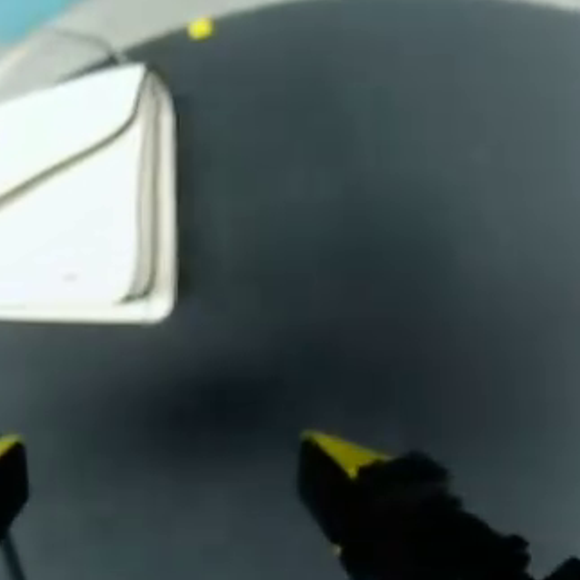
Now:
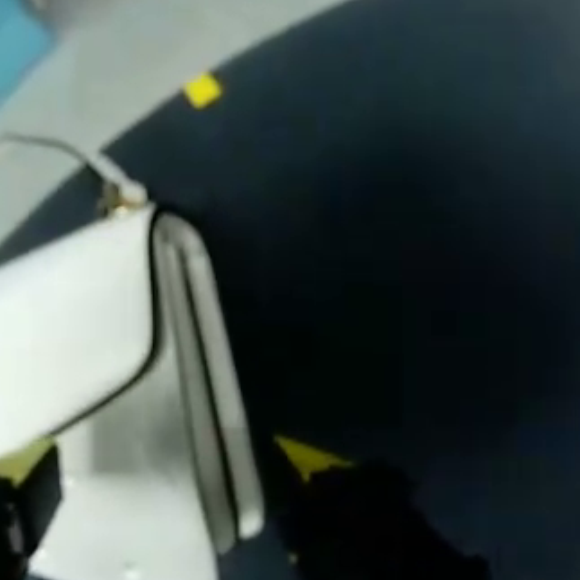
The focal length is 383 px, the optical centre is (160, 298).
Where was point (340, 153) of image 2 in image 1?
[277, 79]
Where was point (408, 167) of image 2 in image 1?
[322, 95]
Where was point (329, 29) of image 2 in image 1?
[297, 12]
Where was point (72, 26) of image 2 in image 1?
out of view
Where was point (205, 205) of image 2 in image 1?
[179, 93]
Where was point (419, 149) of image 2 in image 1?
[333, 87]
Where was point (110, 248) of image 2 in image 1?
[117, 76]
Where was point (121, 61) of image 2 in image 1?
[139, 30]
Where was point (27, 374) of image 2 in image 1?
[37, 140]
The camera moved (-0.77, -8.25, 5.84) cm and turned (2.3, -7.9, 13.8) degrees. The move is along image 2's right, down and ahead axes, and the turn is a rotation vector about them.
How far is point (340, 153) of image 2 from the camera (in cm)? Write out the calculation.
Same point in image 1: (277, 79)
Lens distortion: too large to triangulate
Depth by eye ≈ 13.3 cm
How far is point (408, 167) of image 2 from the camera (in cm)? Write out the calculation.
Same point in image 1: (322, 95)
Lens distortion: too large to triangulate
Depth by eye ≈ 12.0 cm
